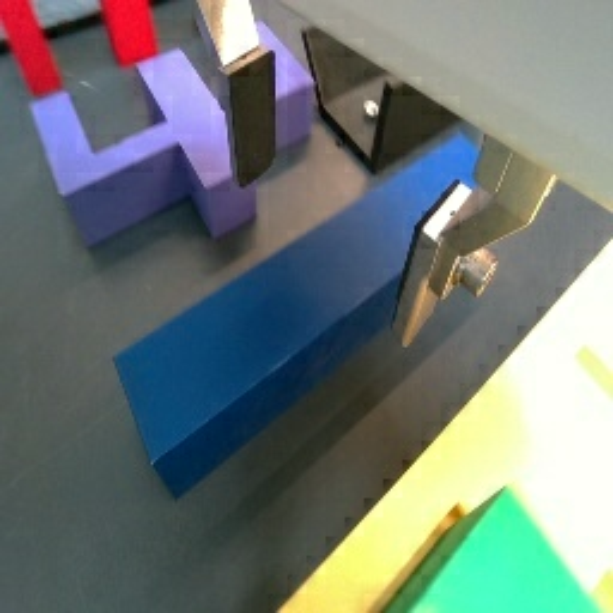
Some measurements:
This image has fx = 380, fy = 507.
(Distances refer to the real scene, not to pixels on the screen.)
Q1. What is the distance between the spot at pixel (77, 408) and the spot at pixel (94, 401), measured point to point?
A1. Roughly 7 millimetres in a straight line.

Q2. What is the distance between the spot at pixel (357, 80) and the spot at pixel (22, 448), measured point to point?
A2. Roughly 268 millimetres in a straight line.

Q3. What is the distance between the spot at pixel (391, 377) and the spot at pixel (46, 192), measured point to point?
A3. Roughly 218 millimetres in a straight line.

